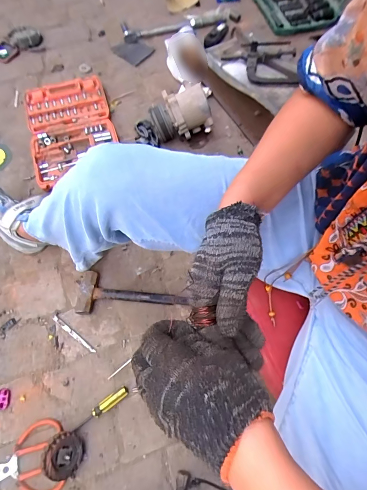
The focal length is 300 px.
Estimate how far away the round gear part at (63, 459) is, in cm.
58.7
